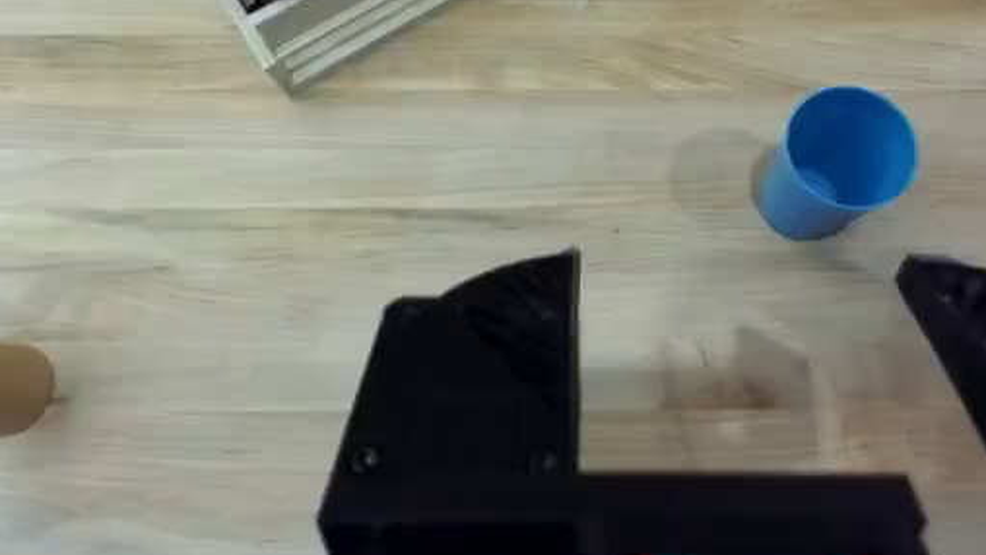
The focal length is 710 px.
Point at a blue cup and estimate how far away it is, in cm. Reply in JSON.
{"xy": [841, 171], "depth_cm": 48.0}
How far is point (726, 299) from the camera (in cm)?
48.0
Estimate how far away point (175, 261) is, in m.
0.522
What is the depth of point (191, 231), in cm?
53.0
